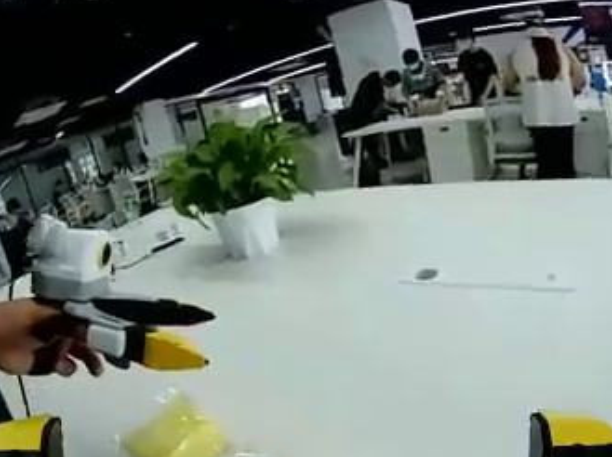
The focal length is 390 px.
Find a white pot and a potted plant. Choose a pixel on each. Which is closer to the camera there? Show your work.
White pot: pixel (246, 229), depth ≈ 89.1 cm
Potted plant: pixel (229, 181), depth ≈ 79.6 cm
Comparison: 79.6 < 89.1
Closer: potted plant
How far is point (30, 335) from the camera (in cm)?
27.6
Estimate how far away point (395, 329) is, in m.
0.510
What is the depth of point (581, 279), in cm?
47.0
